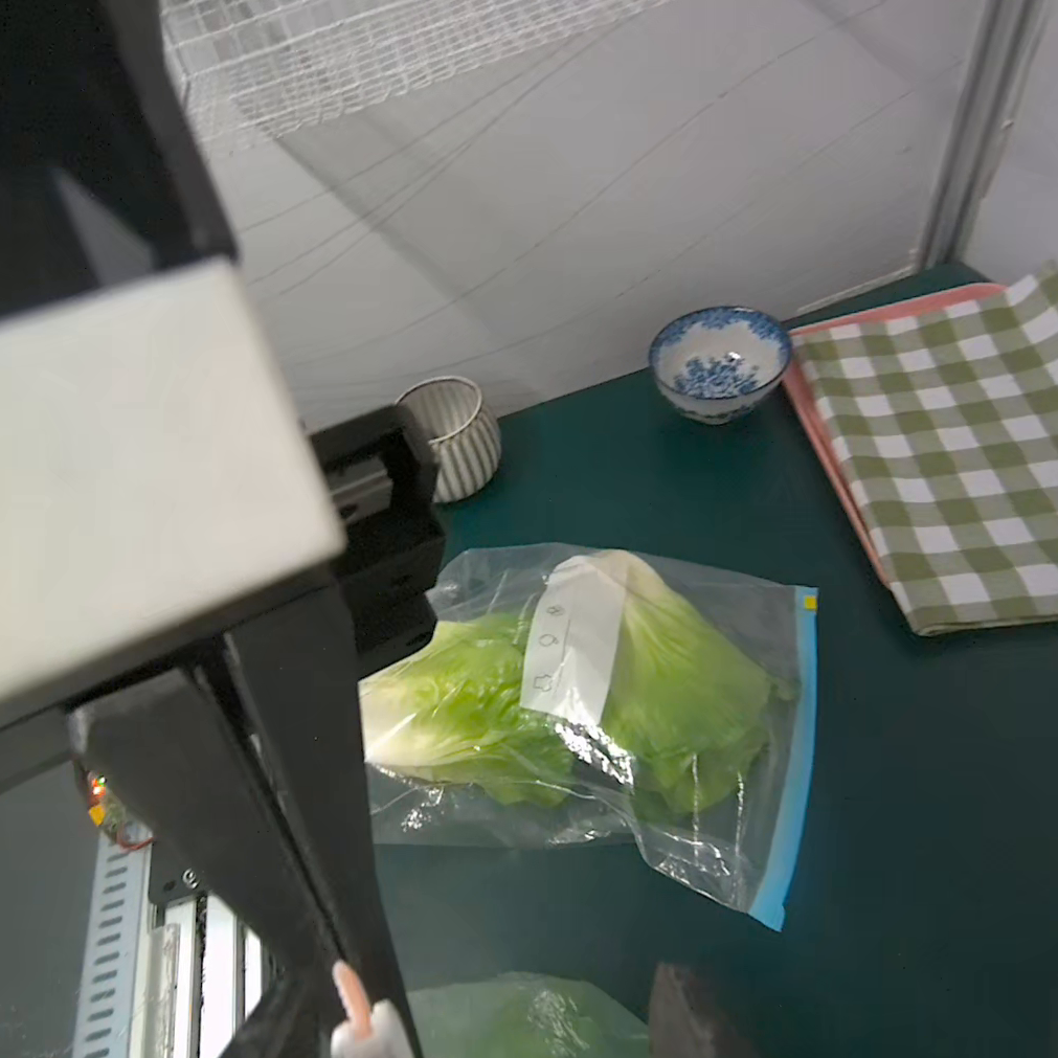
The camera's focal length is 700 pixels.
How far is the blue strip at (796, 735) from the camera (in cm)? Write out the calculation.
True size ≈ 21.8 cm
Opposite edges: (768, 926), (815, 611)
Size in the image = sqrt((815 - 768)^2 + (926 - 611)^2) = 318 px
Distance = focal length * true size / size in the image = 700 * 21.8 / 318 = 48.0 cm
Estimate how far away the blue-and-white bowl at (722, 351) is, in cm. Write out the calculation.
True size ≈ 12.0 cm
Opposite edges: (661, 391), (783, 329)
Size in the image = sqrt((783 - 661)^2 + (391 - 329)^2) = 137 px
Distance = focal length * true size / size in the image = 700 * 12.0 / 137 = 61.3 cm
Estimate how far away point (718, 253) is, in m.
0.67
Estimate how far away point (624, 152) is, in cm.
59.3
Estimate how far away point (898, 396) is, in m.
0.63
